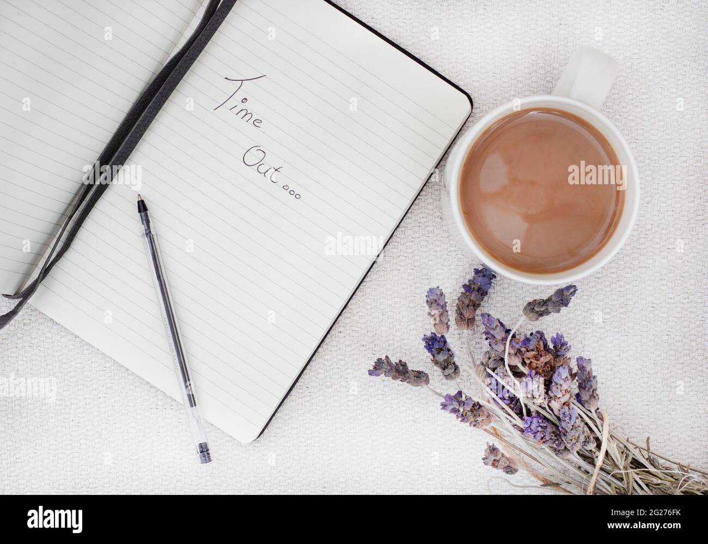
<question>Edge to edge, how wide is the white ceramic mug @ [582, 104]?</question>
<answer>It's about 3 inches across.</answer>
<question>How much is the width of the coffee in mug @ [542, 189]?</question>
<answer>Maybe 3 inches.</answer>
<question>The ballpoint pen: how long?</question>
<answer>That's around 6 inches.</answer>
